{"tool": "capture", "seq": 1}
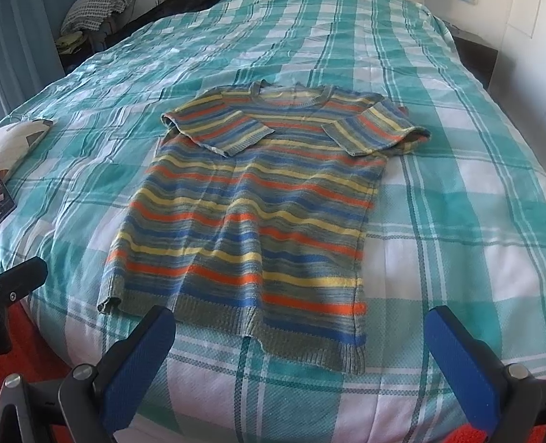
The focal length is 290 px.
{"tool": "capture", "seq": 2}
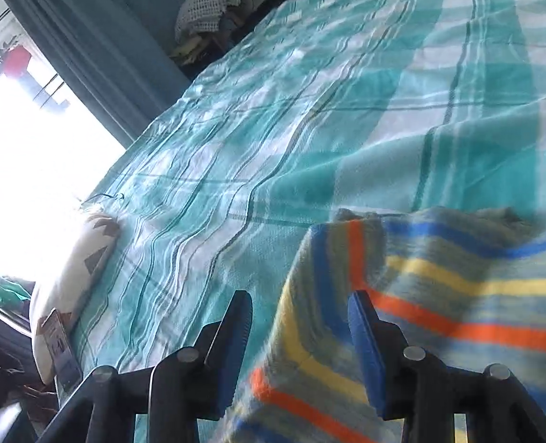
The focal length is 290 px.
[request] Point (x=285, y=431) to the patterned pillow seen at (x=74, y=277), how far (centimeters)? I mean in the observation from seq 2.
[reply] 51.5 cm.
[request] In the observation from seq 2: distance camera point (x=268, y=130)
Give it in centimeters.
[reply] 41.5 cm.
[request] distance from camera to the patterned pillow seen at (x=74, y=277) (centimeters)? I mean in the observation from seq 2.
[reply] 47.5 cm.
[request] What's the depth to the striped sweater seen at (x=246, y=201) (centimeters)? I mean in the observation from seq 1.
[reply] 35.0 cm.
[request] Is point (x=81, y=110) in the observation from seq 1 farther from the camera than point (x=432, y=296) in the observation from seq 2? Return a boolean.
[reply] True
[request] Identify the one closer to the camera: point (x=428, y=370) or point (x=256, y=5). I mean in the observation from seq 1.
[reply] Point (x=428, y=370).
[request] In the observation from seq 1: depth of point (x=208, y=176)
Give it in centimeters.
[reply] 41.1 cm.
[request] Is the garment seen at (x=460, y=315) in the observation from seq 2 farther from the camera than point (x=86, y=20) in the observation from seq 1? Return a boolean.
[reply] False
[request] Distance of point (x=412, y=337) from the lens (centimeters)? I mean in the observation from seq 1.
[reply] 24.4 cm.
